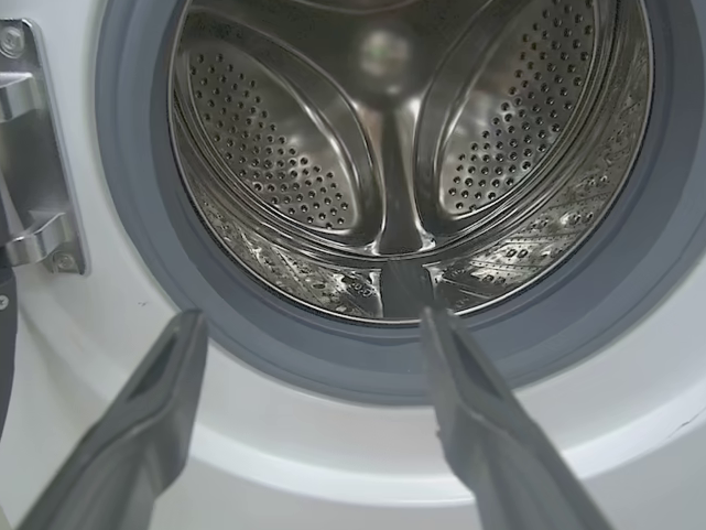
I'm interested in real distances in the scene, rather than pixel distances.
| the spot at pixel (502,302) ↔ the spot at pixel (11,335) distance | 33.0 cm |
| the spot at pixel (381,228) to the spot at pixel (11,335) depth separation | 46.3 cm |
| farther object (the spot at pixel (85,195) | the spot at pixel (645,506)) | The spot at pixel (645,506) |
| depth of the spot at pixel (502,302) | 42.5 cm |
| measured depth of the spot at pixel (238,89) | 65.9 cm |
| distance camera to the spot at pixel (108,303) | 34.7 cm |
